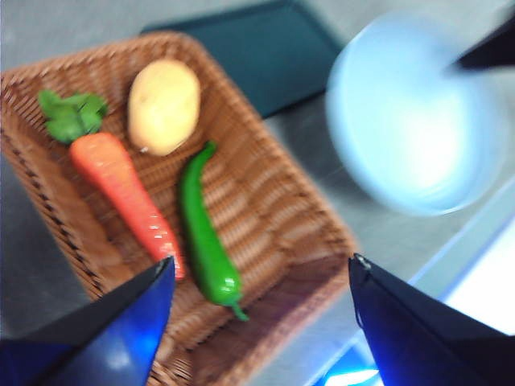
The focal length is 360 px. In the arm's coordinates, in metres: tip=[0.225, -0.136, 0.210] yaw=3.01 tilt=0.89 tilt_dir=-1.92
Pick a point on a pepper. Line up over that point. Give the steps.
Pepper: at (205, 233)
Where the gripper would land: (201, 337)
Gap right in the picture ≈ -0.007 m
Gap up in the picture ≈ 0.075 m
Picture right, in the arm's axes = (cos(yaw), sin(yaw)) = (cos(3.01), sin(3.01)) = (-0.991, 0.131)
Picture up, in the arm's axes = (-sin(yaw), cos(yaw)) = (-0.131, -0.991)
Move = gap right × picture right + gap up × picture up = -0.007 × (-0.991, 0.131) + 0.075 × (-0.131, -0.991) = (-0.003, -0.075) m
Goal = tip + move = (0.225, -0.136) + (-0.003, -0.075) = (0.222, -0.211) m
Length of the move = √((-0.003)² + (-0.075)²) = 0.075 m
Already lined up (within 0.02 m)? 0.075 ≥ 0.02, so no
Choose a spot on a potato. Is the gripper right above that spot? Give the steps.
Potato: at (162, 105)
Where the gripper would land: (201, 337)
Gap right in the picture ≈ -0.054 m
Gap up in the picture ≈ 0.174 m
Picture right, in the arm's axes = (cos(yaw), sin(yaw)) = (cos(3.01), sin(3.01)) = (-0.991, 0.131)
Picture up, in the arm's axes = (-sin(yaw), cos(yaw)) = (-0.131, -0.991)
Move = gap right × picture right + gap up × picture up = -0.054 × (-0.991, 0.131) + 0.174 × (-0.131, -0.991) = (0.031, -0.180) m
Goal = tip + move = (0.225, -0.136) + (0.031, -0.180) = (0.256, -0.316) m
Length of the move = √(0.031² + (-0.180)²) = 0.183 m
Lined up (within 0.02 m)? 0.183 ≥ 0.02, so no
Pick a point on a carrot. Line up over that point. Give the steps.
Carrot: at (125, 194)
Where the gripper would land: (201, 337)
Gap right in the picture ≈ -0.073 m
Gap up in the picture ≈ 0.099 m
Picture right, in the arm's axes = (cos(yaw), sin(yaw)) = (cos(3.01), sin(3.01)) = (-0.991, 0.131)
Picture up, in the arm's axes = (-sin(yaw), cos(yaw)) = (-0.131, -0.991)
Move = gap right × picture right + gap up × picture up = -0.073 × (-0.991, 0.131) + 0.099 × (-0.131, -0.991) = (0.059, -0.108) m
Goal = tip + move = (0.225, -0.136) + (0.059, -0.108) = (0.284, -0.244) m
Length of the move = √(0.059² + (-0.108)²) = 0.123 m
Already lined up (within 0.02 m)? 0.123 ≥ 0.02, so no
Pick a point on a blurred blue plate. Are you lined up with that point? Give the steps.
Blurred blue plate: at (414, 121)
Where the gripper would land: (201, 337)
Gap right in the picture ≈ 0.201 m
Gap up in the picture ≈ 0.214 m
Picture right, in the arm's axes = (cos(yaw), sin(yaw)) = (cos(3.01), sin(3.01)) = (-0.991, 0.131)
Picture up, in the arm's axes = (-sin(yaw), cos(yaw)) = (-0.131, -0.991)
Move = gap right × picture right + gap up × picture up = 0.201 × (-0.991, 0.131) + 0.214 × (-0.131, -0.991) = (-0.227, -0.186) m
Goal = tip + move = (0.225, -0.136) + (-0.227, -0.186) = (-0.002, -0.322) m
Length of the move = √((-0.227)² + (-0.186)²) = 0.293 m
Lined up (within 0.02 m)? 0.293 ≥ 0.02, so no
